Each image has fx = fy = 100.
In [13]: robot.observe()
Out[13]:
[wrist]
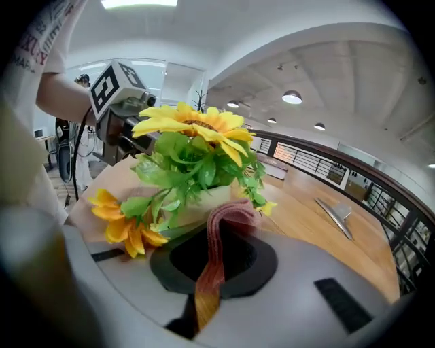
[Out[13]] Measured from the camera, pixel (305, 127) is 3915 mm away.
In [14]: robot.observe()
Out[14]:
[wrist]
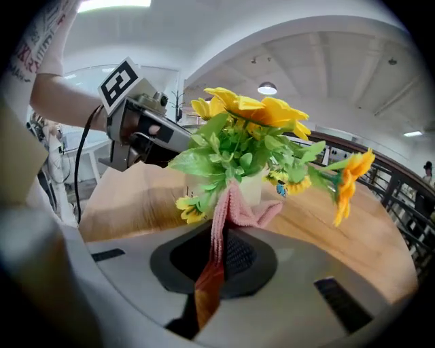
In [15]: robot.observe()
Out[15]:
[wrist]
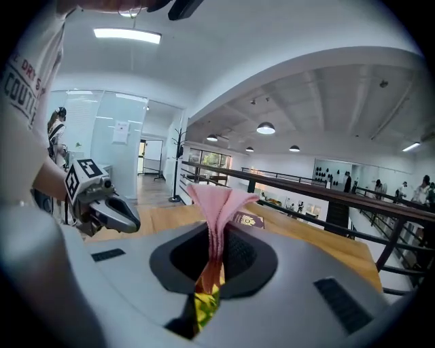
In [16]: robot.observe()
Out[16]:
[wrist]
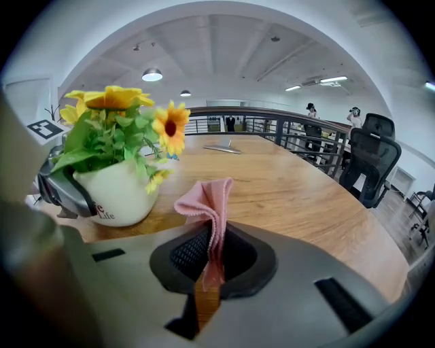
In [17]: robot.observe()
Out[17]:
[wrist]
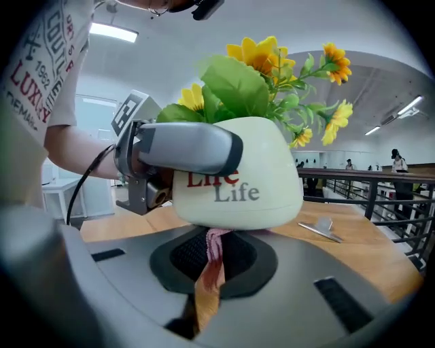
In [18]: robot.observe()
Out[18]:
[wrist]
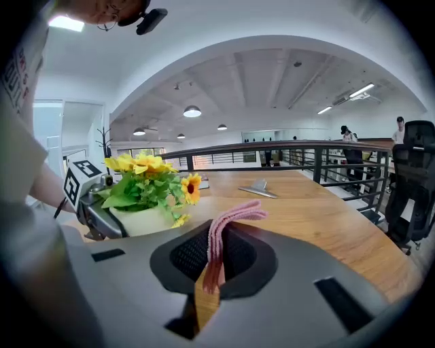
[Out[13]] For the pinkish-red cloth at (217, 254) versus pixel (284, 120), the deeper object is pixel (284, 120).
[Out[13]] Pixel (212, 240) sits 86 mm from the camera.
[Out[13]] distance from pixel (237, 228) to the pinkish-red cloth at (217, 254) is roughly 38 mm
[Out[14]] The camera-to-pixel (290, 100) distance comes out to 3715 mm.
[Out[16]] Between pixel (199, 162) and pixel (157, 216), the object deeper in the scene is pixel (199, 162).
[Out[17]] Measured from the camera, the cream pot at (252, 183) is 61 mm away.
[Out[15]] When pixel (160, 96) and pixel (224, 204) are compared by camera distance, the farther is pixel (160, 96).
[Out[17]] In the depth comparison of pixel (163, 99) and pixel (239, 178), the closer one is pixel (239, 178).
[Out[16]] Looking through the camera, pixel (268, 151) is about 428 mm away.
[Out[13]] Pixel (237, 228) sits 81 mm from the camera.
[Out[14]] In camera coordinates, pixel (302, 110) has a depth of 3562 mm.
